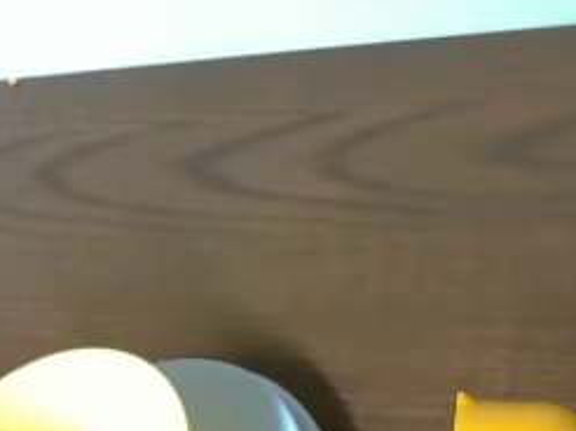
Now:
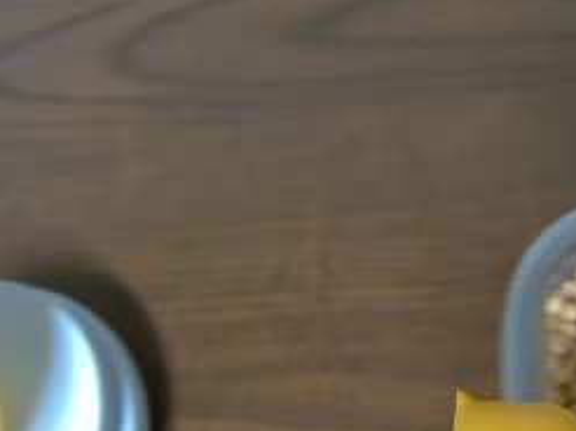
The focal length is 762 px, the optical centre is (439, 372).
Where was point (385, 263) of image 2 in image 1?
[572, 377]
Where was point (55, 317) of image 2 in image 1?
[267, 397]
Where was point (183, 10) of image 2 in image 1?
[390, 125]
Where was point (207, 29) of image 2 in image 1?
[411, 143]
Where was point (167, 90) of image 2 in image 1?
[371, 196]
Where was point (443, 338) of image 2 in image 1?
out of view
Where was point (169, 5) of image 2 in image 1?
[378, 120]
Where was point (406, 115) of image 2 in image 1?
out of view
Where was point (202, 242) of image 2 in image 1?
[397, 340]
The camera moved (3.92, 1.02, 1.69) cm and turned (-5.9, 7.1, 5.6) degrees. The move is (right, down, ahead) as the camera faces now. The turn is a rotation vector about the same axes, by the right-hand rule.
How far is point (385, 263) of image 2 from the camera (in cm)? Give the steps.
Same point in image 1: (572, 377)
Lens distortion: small
Corrected for the turn = (572, 377) rotated by (5.9, -7.1, -5.6) degrees = (473, 290)
Disparity in x = 473 - 385 = 88 px
Pixels from centre = 473 - 439 = 34 px
Depth = (focal length * move right - pixels from centre * move ahead) / disparity = (762 * 3.92 - 34 * 1.69) / 88 = (2987.04 - 57.46) / 88 = 2929.58 / 88 = 33.3 cm
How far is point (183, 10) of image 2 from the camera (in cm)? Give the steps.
Same point in image 1: (390, 125)
Lens distortion: small
Corrected for the turn = (390, 125) rotated by (5.9, -7.1, -5.6) degrees = (261, 41)
Disparity in x = 261 - 183 = 78 px
Pixels from centre = 261 - 439 = -178 px
Depth = (focal length * move right - pixels from centre * move ahead) / disparity = (762 * 3.92 - (-178) * 1.69) / 78 = (2987.04 - (-300.82)) / 78 = 3287.86 / 78 = 42.2 cm
